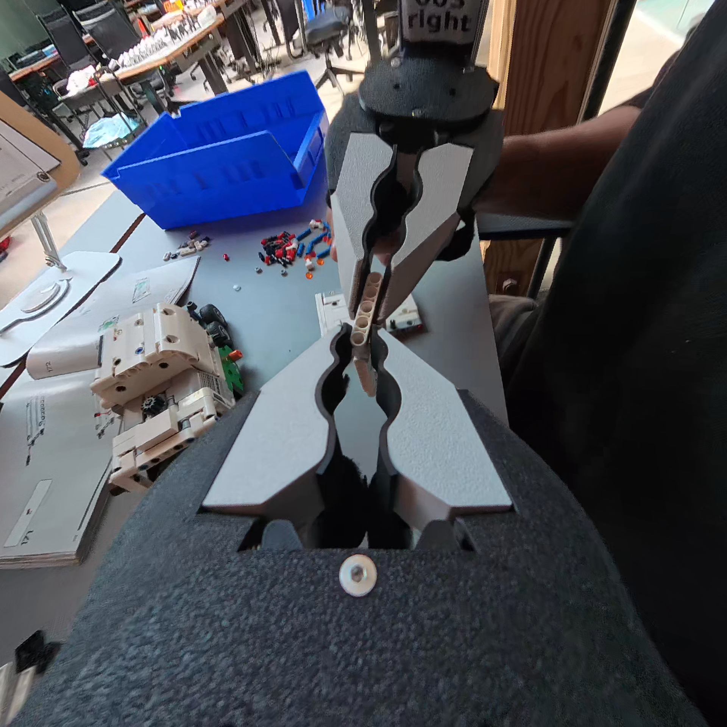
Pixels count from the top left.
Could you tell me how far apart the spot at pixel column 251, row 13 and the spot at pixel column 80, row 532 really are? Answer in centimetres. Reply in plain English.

It's about 657.0 cm.

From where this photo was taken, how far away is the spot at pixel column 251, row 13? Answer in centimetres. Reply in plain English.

I'd estimate 425.9 cm.

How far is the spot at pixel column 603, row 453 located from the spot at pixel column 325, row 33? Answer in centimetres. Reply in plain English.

About 340.4 cm, straight-line.

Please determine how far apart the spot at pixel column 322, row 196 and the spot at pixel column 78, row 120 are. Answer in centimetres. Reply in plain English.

573.1 cm or so.

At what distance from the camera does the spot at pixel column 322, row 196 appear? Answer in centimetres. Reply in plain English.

The depth is 45.9 cm.

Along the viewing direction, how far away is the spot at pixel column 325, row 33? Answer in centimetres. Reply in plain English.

About 235.0 cm from the camera.

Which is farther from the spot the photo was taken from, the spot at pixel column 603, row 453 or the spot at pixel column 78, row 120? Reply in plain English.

The spot at pixel column 78, row 120 is further away.

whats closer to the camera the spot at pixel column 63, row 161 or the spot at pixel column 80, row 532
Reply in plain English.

The closer one is the spot at pixel column 80, row 532.

